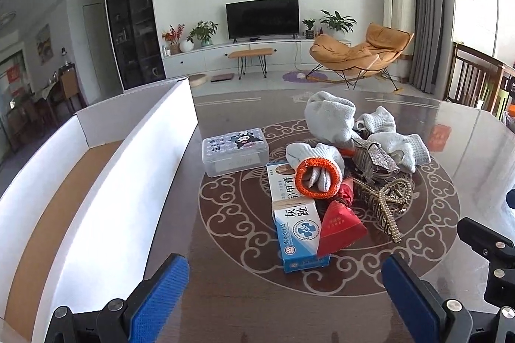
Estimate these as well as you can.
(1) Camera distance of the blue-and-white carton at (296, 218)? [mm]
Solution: Its depth is about 213 mm.
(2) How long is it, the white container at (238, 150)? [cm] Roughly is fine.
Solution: About 9 cm.
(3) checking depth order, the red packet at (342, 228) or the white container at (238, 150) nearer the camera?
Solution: It's the red packet.
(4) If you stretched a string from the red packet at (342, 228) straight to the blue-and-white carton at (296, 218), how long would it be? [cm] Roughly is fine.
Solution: Best guess: 5 cm.
